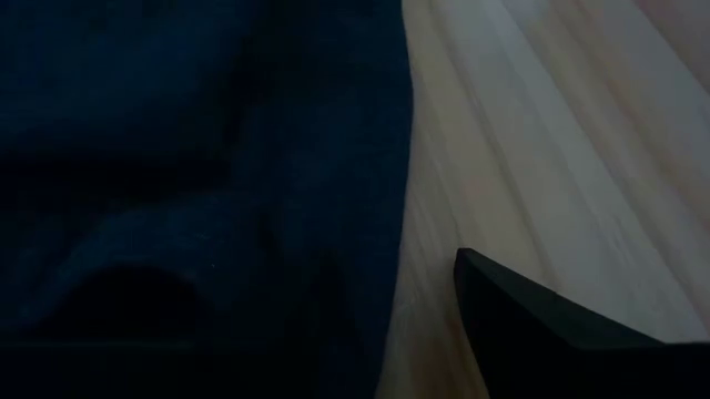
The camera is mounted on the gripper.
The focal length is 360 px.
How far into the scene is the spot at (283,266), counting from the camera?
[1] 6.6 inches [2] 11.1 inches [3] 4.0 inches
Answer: 3
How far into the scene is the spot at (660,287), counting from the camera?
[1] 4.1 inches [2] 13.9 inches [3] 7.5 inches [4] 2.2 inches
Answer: 1
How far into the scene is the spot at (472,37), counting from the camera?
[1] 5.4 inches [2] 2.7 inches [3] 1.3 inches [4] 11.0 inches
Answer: 1
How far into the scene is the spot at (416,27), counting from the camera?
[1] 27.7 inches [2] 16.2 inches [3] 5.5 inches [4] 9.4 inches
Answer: 3
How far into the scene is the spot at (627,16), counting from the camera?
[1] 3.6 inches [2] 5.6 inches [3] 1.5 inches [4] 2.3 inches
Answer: 2
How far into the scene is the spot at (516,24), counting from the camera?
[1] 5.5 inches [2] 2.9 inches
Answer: 1
